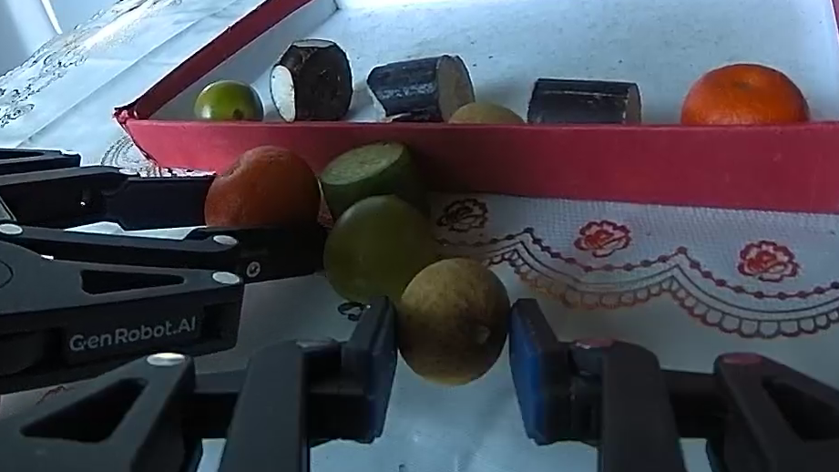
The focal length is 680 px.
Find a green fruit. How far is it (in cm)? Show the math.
Location: (382, 242)
Edges: (336, 291), (416, 209)
Apparent span = sqrt((416 - 336)^2 + (291 - 209)^2) = 115 px
Real span ≈ 3.5 cm
Depth = focal length * real span / apparent span = 680 * 3.5 / 115 = 20.7 cm
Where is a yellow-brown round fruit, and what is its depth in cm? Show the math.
Location: (453, 312)
Edges: (454, 258), (454, 384)
Apparent span = 384 - 258 = 126 px
Real span ≈ 2.7 cm
Depth = focal length * real span / apparent span = 680 * 2.7 / 126 = 14.6 cm
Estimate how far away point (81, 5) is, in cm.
97.7
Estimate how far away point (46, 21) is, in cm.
96.9
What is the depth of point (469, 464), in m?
0.15
